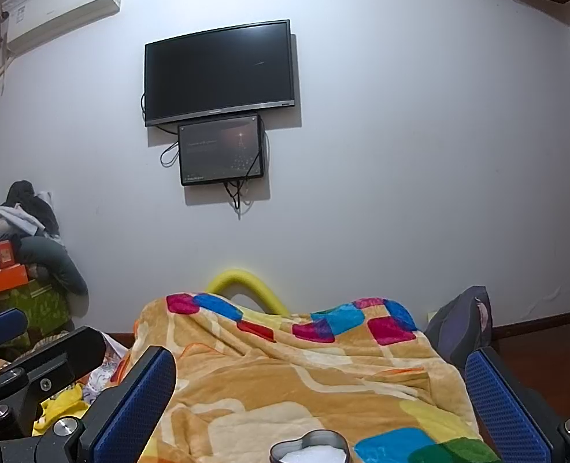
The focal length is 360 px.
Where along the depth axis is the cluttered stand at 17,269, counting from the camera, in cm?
136.3 cm

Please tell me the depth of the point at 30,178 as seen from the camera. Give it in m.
1.733 m

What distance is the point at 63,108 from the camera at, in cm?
167.0 cm

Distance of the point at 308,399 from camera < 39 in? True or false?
true

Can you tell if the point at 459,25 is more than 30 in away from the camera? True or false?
true

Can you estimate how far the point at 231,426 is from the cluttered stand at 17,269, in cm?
150.9 cm

